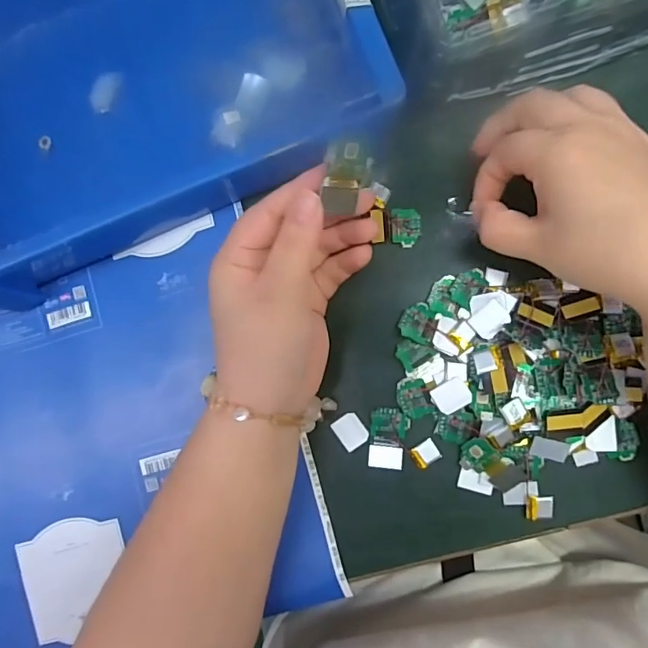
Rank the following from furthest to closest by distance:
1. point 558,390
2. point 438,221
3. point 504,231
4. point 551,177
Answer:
point 438,221 → point 558,390 → point 504,231 → point 551,177

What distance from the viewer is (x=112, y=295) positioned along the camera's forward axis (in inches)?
13.68

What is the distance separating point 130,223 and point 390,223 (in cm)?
18.0

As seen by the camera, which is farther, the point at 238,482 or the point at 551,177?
the point at 238,482

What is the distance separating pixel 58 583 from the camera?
0.342 meters

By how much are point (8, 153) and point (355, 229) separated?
265 millimetres

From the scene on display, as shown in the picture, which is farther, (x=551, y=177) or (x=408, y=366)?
(x=408, y=366)

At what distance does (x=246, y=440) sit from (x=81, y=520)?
163 mm

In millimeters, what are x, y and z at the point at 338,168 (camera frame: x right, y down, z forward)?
(7, -74, 237)

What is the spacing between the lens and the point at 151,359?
0.345 metres

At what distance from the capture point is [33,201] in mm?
325

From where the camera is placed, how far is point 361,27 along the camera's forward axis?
27.2 cm

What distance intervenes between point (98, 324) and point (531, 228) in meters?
0.285

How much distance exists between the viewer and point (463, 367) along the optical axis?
1.010 feet

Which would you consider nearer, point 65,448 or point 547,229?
point 547,229

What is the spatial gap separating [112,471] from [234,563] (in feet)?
0.409

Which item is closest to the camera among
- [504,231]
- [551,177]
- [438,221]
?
[551,177]

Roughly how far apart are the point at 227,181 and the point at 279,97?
6.4cm

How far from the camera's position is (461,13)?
0.926 ft

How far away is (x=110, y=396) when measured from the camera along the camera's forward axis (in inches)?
13.66

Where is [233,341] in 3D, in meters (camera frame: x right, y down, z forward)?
(-0.047, 0.009, 0.259)

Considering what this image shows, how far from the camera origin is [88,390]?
35.0cm

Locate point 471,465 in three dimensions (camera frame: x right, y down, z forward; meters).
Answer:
(0.093, 0.089, 0.306)
